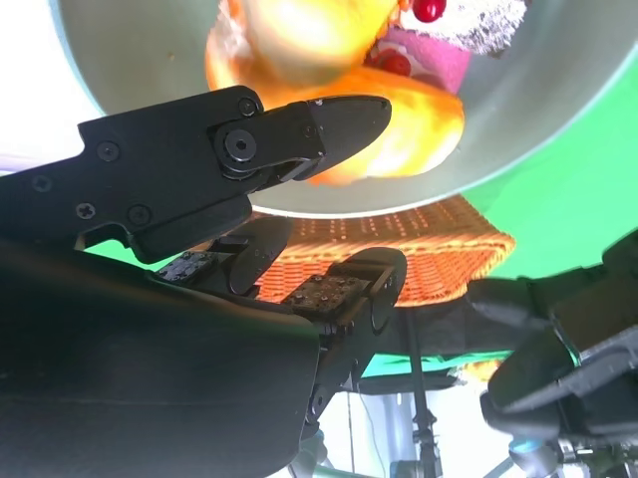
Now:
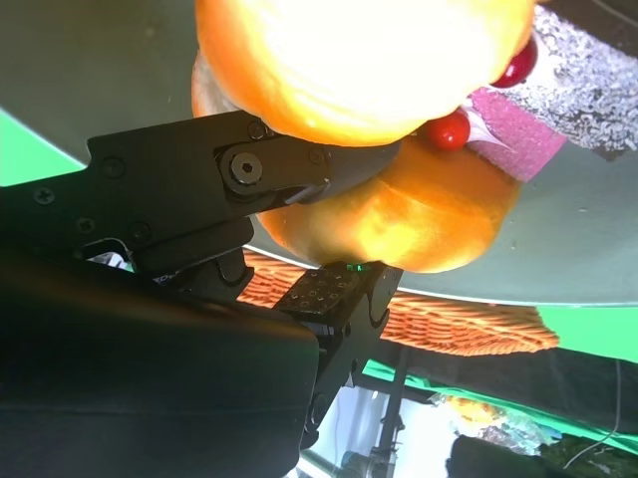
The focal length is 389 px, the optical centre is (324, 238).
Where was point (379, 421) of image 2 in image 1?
[411, 422]
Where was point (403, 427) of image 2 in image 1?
[435, 420]
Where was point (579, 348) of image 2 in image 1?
[550, 272]
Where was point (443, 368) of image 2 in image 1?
[450, 339]
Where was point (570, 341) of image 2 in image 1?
[540, 267]
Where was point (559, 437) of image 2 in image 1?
hidden
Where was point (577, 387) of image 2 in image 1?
hidden
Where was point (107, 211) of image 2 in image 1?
moved
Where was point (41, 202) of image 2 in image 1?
on the gripper
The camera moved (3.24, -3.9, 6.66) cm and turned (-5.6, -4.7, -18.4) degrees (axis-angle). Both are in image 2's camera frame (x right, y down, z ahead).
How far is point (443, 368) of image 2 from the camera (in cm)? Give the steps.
In image 1: (450, 339)
Lens distortion: small
With the camera's turn undone = (450, 339) rotated by (5.6, 4.7, 18.4) degrees = (449, 341)
Parallax in y = 341 - 368 = -27 px
Pixels from centre = 341 - 238 = 103 px
Depth = (focal length * move down - pixels from centre * move ahead) / parallax = (389 * (-3.9) - 103 * 6.66) / (-27) = (-1517.1 - 685.98) / (-27) = -2203.08 / (-27) = 81.6 cm
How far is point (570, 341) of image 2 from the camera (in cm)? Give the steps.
In image 1: (540, 267)
Lens distortion: small
With the camera's turn undone = (540, 267) rotated by (5.6, 4.7, 18.4) degrees = (565, 304)
Parallax in y = 304 - 341 = -37 px
Pixels from centre = 304 - 238 = 66 px
Depth = (focal length * move down - pixels from centre * move ahead) / parallax = (389 * (-3.9) - 66 * 6.66) / (-37) = (-1517.1 - 439.56) / (-37) = -1956.66 / (-37) = 52.9 cm
